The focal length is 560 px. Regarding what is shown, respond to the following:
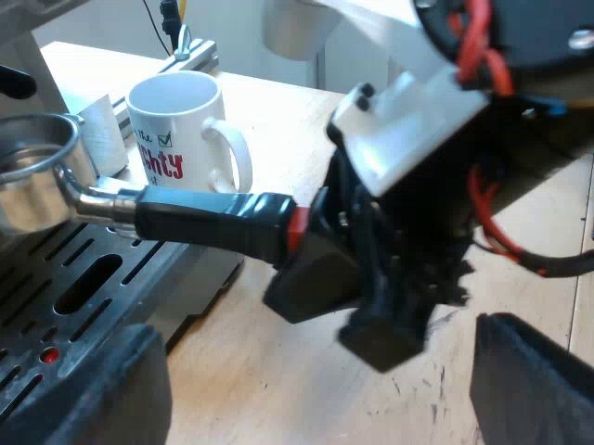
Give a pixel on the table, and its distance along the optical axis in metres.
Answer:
(278, 380), 0.372 metres

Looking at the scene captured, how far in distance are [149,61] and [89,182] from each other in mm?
515

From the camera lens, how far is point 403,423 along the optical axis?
0.347m

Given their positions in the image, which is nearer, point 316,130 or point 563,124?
point 563,124

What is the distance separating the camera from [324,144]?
23.15 inches

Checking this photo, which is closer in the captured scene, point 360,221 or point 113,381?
point 113,381

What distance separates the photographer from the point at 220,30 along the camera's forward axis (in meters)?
1.375

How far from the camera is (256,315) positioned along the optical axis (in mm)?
415

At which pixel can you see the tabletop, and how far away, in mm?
(251, 371), 378 mm

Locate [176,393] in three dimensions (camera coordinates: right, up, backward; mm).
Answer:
(-83, -102, -367)

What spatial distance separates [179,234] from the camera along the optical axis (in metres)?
0.266

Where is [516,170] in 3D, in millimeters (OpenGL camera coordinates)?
(68, 22, -183)

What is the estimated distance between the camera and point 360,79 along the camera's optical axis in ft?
4.403

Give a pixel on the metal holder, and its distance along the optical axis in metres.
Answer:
(42, 181), 0.265 metres

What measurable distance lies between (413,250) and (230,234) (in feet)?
0.306

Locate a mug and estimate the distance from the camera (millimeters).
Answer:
(181, 130), 462 millimeters

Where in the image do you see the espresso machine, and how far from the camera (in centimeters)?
(79, 287), 36.8 centimeters

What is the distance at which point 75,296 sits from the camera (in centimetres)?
36.4

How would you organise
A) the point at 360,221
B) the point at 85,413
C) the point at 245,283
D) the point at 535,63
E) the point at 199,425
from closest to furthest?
the point at 85,413
the point at 535,63
the point at 360,221
the point at 199,425
the point at 245,283

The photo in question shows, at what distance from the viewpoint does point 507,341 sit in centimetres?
10.1

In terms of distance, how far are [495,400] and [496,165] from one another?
9.6 centimetres

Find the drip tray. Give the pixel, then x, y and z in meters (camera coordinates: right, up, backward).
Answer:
(139, 278), at (-0.107, -0.027, -0.367)

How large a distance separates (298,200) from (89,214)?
260 mm
